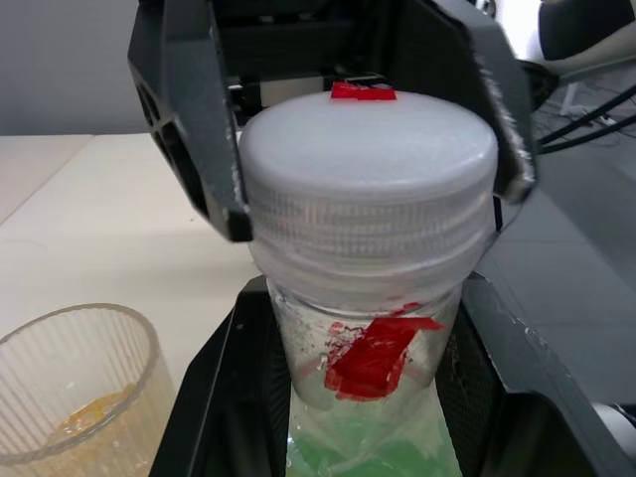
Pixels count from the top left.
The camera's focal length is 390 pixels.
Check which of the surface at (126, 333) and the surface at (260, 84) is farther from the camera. The surface at (126, 333)
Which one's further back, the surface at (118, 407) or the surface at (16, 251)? The surface at (16, 251)
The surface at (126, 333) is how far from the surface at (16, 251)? Roughly 10.0 inches
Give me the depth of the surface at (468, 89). Roughly 2.6 inches
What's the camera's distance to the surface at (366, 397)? Roughly 2.6 inches
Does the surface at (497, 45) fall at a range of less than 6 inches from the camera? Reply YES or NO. YES
